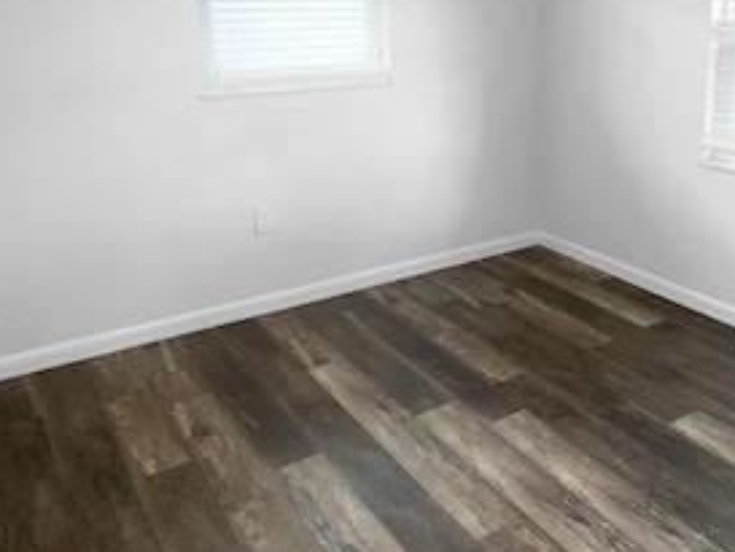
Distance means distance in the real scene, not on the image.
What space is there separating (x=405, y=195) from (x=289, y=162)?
658 mm

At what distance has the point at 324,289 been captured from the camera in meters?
4.34

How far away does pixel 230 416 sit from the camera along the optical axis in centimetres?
325

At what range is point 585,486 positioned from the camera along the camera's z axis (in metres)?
2.61

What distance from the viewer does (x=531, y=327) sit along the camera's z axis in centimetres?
383

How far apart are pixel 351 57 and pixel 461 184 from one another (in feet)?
2.97

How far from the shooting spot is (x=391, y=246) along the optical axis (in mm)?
4494

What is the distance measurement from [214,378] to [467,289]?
1386mm

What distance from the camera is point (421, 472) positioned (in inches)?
109

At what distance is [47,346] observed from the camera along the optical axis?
3762mm

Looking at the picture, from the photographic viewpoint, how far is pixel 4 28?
3.41 meters

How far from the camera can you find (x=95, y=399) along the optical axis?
3.45 metres

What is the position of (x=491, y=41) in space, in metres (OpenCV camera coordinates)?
(0.67, -1.24, 4.48)

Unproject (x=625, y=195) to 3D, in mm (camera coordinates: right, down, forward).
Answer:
(1334, -416, 4217)

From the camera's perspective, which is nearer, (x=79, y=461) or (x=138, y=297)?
(x=79, y=461)

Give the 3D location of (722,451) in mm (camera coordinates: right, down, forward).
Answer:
(1208, 599, 2717)

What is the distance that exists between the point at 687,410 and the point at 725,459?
352 millimetres

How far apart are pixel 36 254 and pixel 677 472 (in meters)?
2.58

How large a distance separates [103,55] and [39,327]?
1.10m

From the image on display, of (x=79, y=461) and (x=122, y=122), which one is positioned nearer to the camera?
(x=79, y=461)
